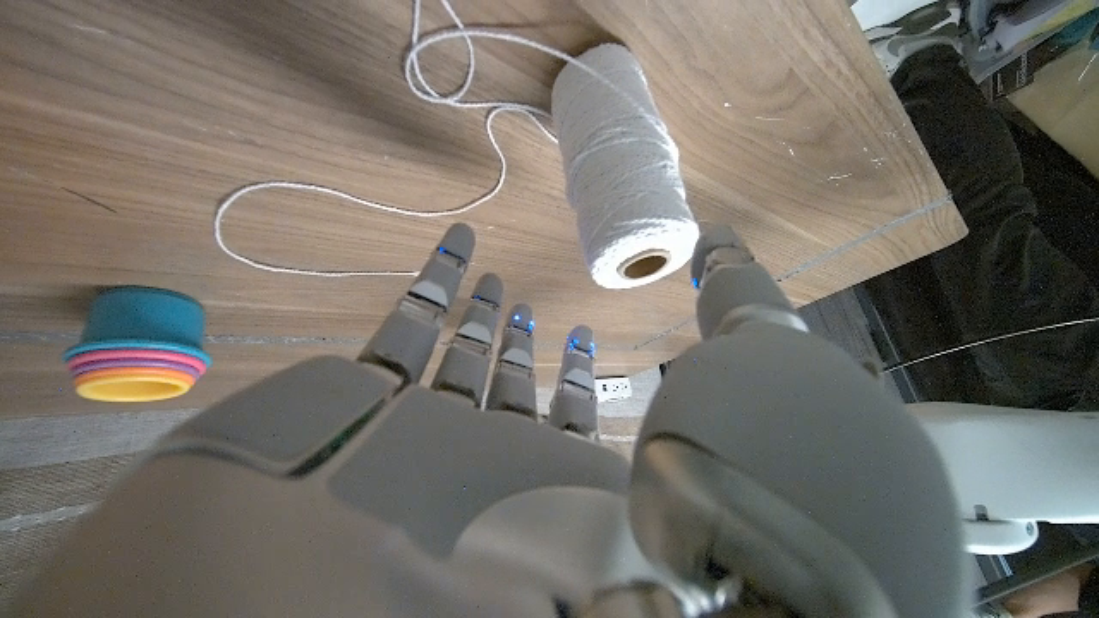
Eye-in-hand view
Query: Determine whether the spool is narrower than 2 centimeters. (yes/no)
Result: no
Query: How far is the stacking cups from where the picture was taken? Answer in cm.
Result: 25.3
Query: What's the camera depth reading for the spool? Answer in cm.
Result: 16.1
